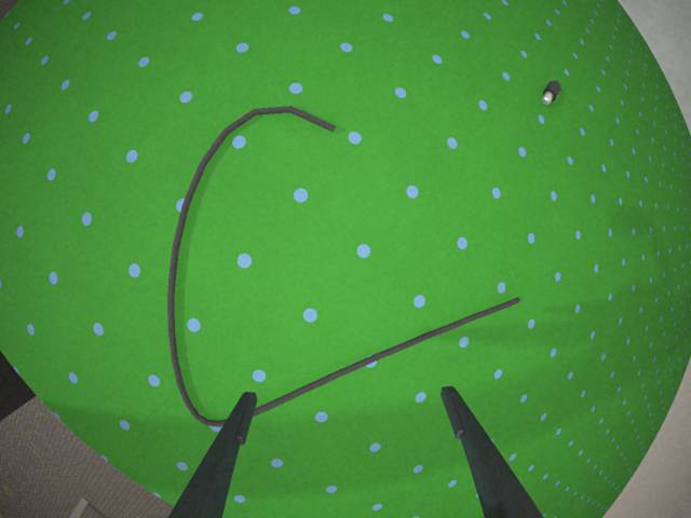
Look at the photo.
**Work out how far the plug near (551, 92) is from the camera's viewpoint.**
20.8cm

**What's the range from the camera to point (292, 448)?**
18.0cm

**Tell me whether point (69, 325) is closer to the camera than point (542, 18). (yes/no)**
yes

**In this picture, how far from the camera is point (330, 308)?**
18.3cm

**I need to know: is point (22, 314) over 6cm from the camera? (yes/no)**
yes

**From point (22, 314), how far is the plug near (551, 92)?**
47.3cm

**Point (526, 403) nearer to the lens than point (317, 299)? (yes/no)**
no

